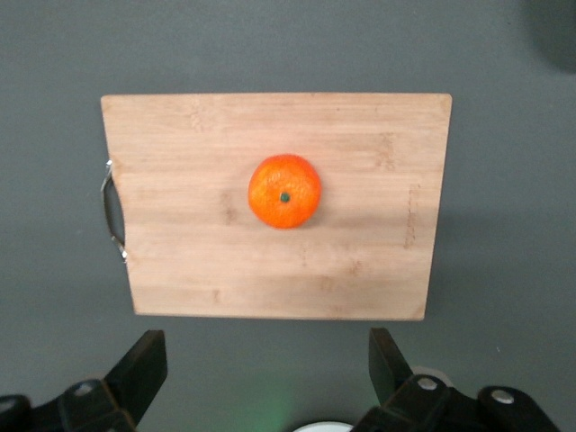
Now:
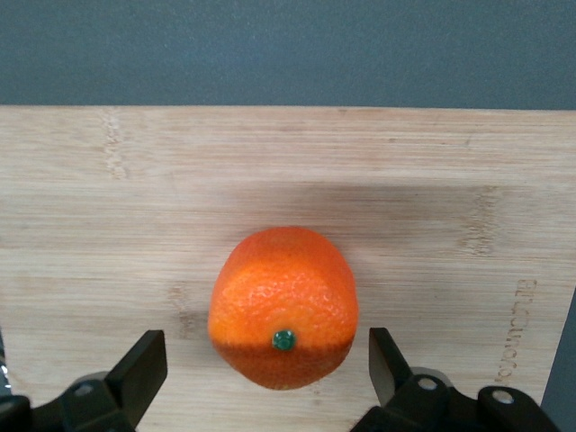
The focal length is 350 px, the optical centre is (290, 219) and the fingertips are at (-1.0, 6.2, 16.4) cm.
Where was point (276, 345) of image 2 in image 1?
[281, 199]
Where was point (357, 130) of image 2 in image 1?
[320, 104]
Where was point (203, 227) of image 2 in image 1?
[241, 158]
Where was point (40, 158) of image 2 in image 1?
[157, 122]
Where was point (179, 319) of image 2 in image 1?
[226, 213]
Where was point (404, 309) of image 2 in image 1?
[350, 203]
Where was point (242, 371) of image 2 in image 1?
[265, 217]
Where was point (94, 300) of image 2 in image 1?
[179, 202]
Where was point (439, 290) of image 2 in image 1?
[368, 191]
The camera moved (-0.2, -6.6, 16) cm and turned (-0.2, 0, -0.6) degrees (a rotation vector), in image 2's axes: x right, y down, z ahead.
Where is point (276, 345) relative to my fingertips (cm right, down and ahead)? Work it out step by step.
Same point in image 1: (281, 199)
Lens distortion: small
With the camera's turn undone = (281, 199) rotated by (0.2, 0, 0.6) degrees = (281, 198)
Parallax in y = 198 - 345 = -147 px
Pixels from centre = 198 - 219 = -21 px
Depth = (focal length · move down - pixels from centre · move ahead) / parallax = (350 · (-6.6) - (-21) · 16) / (-147) = (-2310 - (-336)) / (-147) = -1974 / (-147) = 13.4 cm
Right of the camera = (x - centre x) · depth / focal length = (276 - 290) · 13.4 / 350 = -0.5 cm
Down from the camera = (y - centre y) · depth / focal length = (345 - 219) · 13.4 / 350 = 4.8 cm
Offset = (right, down, depth) - fingertips = (-0.5, 4.8, 13.4) - (-1.0, 6.2, 16.4) = (0.5, -1.4, -3.0) cm
Between the fingers? maybe
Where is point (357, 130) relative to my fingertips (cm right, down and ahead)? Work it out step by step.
Same point in image 1: (320, 104)
Lens distortion: small
With the camera's turn undone = (320, 104) rotated by (0.2, 0, 0.6) degrees = (321, 103)
Parallax in x = 321 - 357 = -36 px
Pixels from centre = 321 - 290 = 31 px
Depth = (focal length · move right - pixels from centre · move ahead) / parallax = (350 · (-0.2) - 31 · 16) / (-36) = (-70 - 496) / (-36) = -566 / (-36) = 15.7 cm
Right of the camera = (x - centre x) · depth / focal length = (357 - 290) · 15.7 / 350 = 3.0 cm
Down from the camera = (y - centre y) · depth / focal length = (130 - 219) · 15.7 / 350 = -4.0 cm
Offset = (right, down, depth) - fingertips = (3.0, -4.0, 15.7) - (-1.0, 6.2, 16.4) = (4.0, -10.2, -0.7) cm
Between the fingers? no
